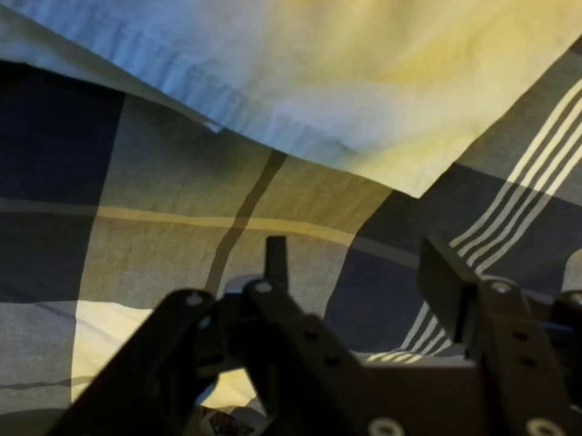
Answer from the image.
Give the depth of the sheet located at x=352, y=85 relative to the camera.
Approximately 7.7 in.
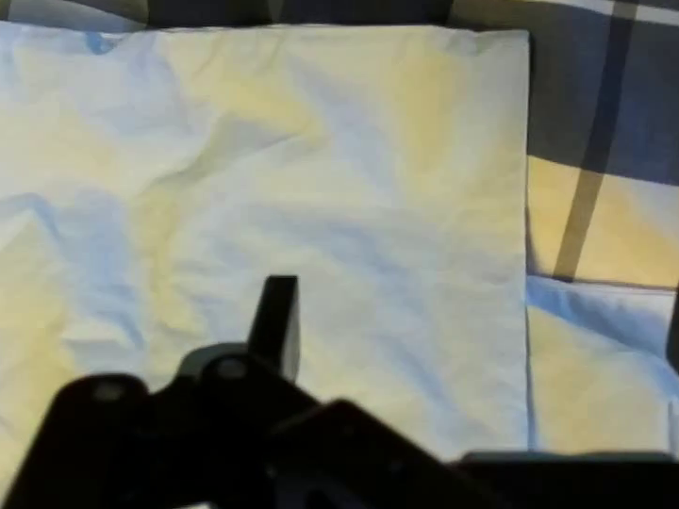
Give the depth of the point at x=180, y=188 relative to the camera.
Approximately 12.3 in.
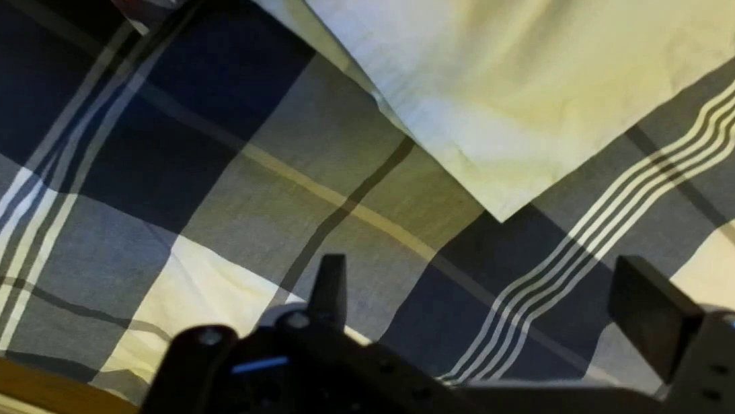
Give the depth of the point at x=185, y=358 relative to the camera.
Approximately 4.0 in.
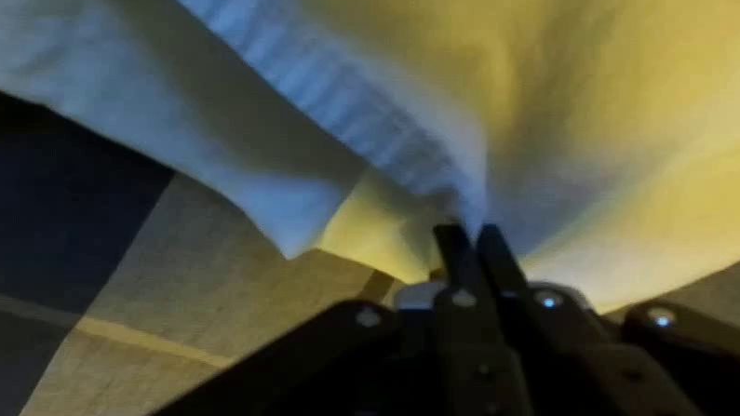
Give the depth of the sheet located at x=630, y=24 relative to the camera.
Approximately 6.0 in.
